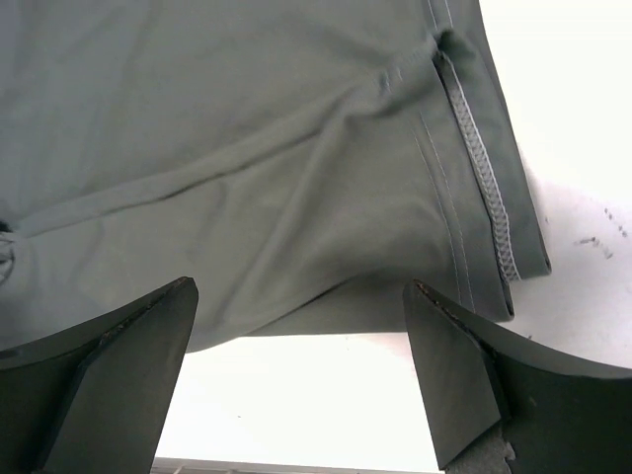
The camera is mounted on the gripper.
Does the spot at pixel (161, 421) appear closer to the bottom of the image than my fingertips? Yes.
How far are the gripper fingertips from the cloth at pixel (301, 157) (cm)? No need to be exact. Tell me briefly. The distance separating the cloth at pixel (301, 157) from the fingertips is 9 centimetres.
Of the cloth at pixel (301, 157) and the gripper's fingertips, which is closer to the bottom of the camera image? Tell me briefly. The gripper's fingertips are closer to the bottom edge than the cloth at pixel (301, 157).
